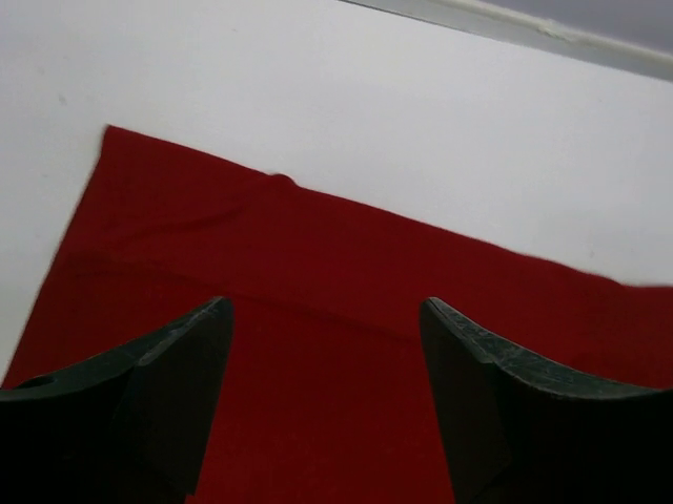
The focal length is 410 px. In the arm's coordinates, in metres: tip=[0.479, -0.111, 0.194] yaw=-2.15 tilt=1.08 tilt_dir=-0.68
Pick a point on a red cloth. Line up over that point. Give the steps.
Red cloth: at (326, 420)
Where the gripper would land: (290, 317)
Gap right in the image ≈ 0.028 m
Gap up in the image ≈ -0.076 m
Image right, in the arm's axes = (cos(yaw), sin(yaw)) = (cos(-2.15), sin(-2.15)) = (-0.547, -0.837)
Image up, in the arm's axes = (-sin(yaw), cos(yaw)) = (0.837, -0.547)
Move = gap right · image right + gap up · image up = 0.028 · (-0.547, -0.837) + (-0.076) · (0.837, -0.547) = (-0.079, 0.018) m
Goal = tip + move = (0.479, -0.111) + (-0.079, 0.018) = (0.400, -0.093) m
Distance to move = √((-0.079)² + 0.018²) = 0.081 m
Lined up already (within 0.02 m)? 0.081 ≥ 0.02, so no
